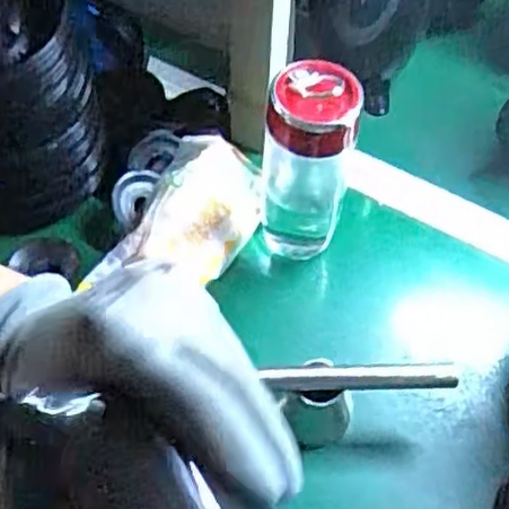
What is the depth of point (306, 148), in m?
0.582
